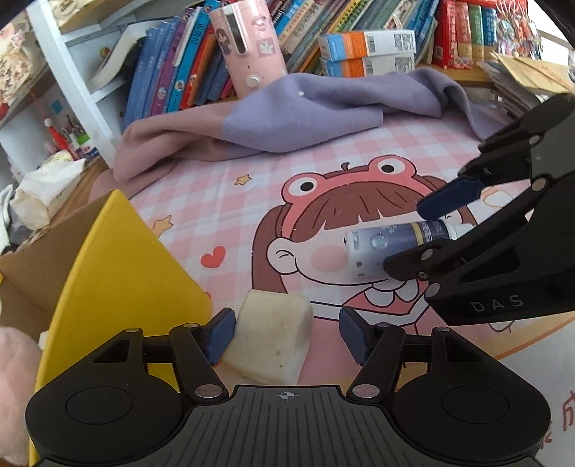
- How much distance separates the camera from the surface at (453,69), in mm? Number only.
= 334
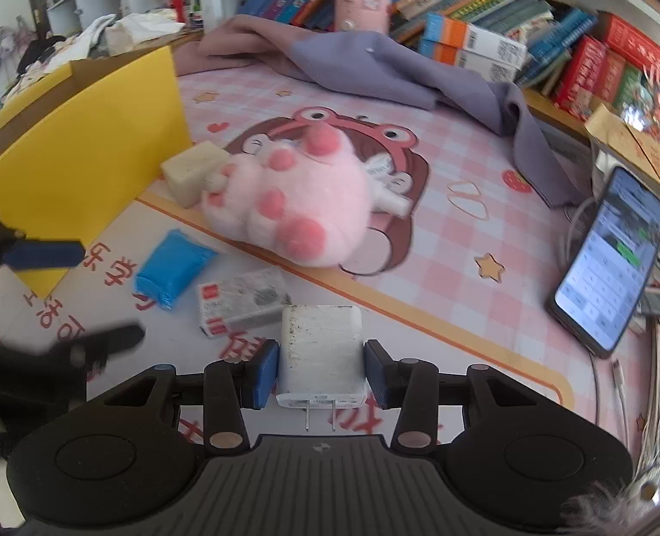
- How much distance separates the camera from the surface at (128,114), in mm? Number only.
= 200
